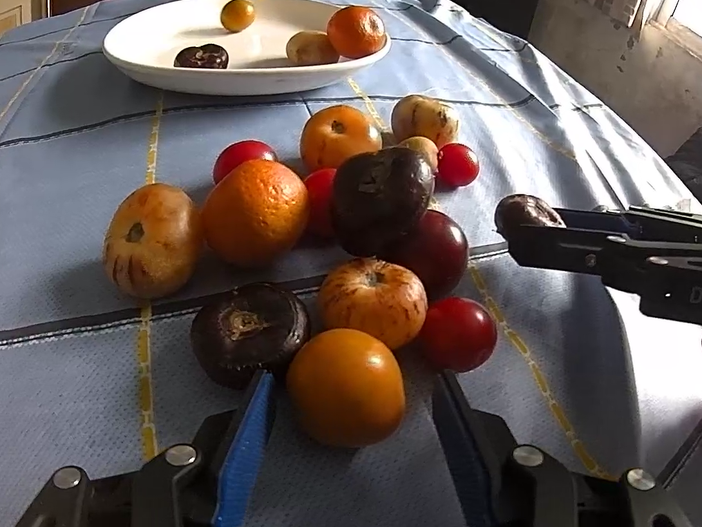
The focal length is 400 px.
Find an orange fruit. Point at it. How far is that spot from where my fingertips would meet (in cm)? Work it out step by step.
Where the fingertips would meet: at (352, 386), depth ≈ 13.1 cm
Orange fruit: at (344, 387), depth ≈ 11.1 cm
Forward = object depth − fingertip depth = 11.1 − 13.1 = -2.0 cm
Right of the fingertips ≈ -0.2 cm
Down from the fingertips ≈ -0.5 cm
Total distance = √(forward² + right² + down²) = √((-2.0)² + (-0.2)² + (-0.5)²) = 2.1 cm
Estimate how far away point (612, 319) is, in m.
0.181
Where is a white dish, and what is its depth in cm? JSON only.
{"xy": [153, 46], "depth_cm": 29.1}
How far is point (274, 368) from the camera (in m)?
0.127
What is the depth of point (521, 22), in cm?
130.7
